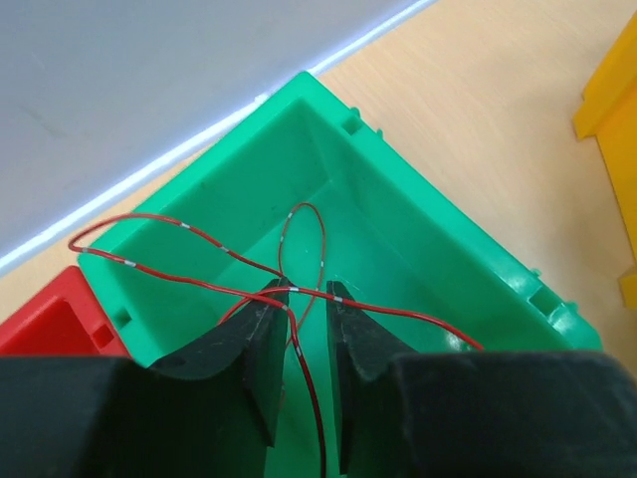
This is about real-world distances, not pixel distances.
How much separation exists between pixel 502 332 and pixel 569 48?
17.7 centimetres

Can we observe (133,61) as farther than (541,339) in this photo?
Yes

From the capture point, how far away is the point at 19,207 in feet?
0.765

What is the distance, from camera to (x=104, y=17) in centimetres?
17.2

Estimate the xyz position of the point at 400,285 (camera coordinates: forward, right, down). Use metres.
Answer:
(0.194, 0.039, 0.020)

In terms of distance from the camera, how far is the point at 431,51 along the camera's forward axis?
0.237m

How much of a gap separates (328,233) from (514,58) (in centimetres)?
15.0

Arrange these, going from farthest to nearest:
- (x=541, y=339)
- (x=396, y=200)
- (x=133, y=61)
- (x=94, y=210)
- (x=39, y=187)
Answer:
(x=94, y=210) → (x=39, y=187) → (x=133, y=61) → (x=396, y=200) → (x=541, y=339)

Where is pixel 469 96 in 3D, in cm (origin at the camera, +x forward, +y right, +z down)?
(22.4, 8.5, -8.6)

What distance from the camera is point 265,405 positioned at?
109 millimetres

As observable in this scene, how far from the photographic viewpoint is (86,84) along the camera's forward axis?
0.193 meters

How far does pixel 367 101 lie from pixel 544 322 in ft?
0.551

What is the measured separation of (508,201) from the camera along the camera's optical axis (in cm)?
20.2

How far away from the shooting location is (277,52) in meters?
0.236

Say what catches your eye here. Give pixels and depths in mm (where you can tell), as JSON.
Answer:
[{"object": "green bin", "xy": [428, 239], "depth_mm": 147}, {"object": "red wire", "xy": [261, 266]}]

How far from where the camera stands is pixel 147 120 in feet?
0.752

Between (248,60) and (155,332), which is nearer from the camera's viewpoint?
(155,332)

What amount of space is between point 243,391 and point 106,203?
0.718ft
